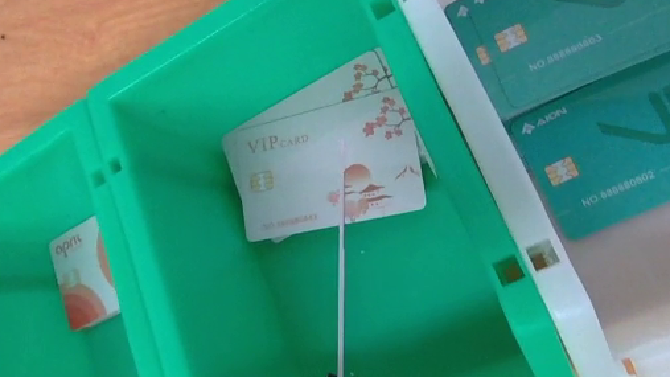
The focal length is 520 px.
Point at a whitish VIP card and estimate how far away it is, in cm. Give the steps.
Pixel: (294, 173)
Opposite edges: (316, 111), (338, 221)
Span in the image = √((338 − 316)² + (221 − 111)²) = 112 px
True span ≈ 5.2 cm
Depth = focal length × true span ÷ span in the image = 520 × 5.2 ÷ 112 = 24.1 cm
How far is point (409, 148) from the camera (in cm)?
22.1
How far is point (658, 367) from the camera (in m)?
0.157
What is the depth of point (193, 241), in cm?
20.7
